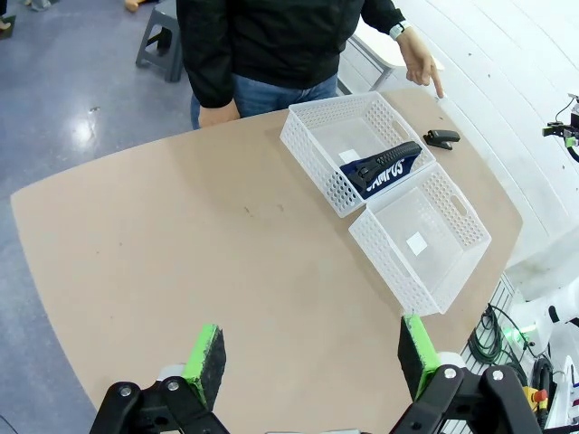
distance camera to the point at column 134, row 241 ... 39.4cm
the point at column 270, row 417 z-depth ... 35.7cm
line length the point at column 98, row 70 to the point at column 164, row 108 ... 54.0cm
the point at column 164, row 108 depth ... 166.3cm
